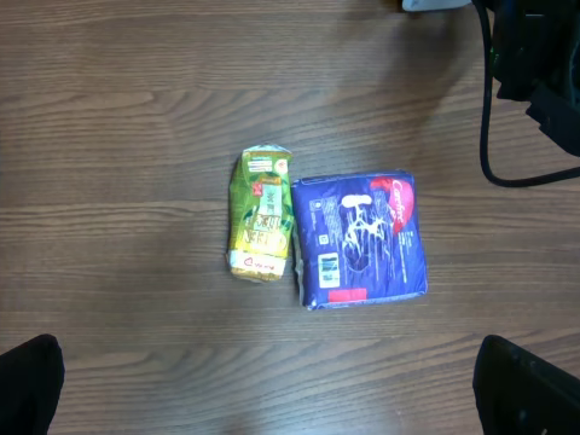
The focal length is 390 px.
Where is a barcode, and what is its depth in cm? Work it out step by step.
Position in the image: (328, 259)
Endpoints: (328, 254), (328, 286)
Size in pixels = 286 - 254 = 32 px
Physical size ~ 3.1 cm
Distance = focal length * physical size / size in pixels = 390 * 3.1 / 32 = 37.8 cm
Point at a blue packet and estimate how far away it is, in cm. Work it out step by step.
Position in the image: (360, 267)
Endpoints: (351, 176), (365, 303)
Size in pixels = sqrt((365 - 351)**2 + (303 - 176)**2) = 128 px
Physical size ~ 12.4 cm
Distance = focal length * physical size / size in pixels = 390 * 12.4 / 128 = 37.8 cm
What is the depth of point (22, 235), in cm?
42.4
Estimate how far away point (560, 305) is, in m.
0.446
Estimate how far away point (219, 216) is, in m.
0.433
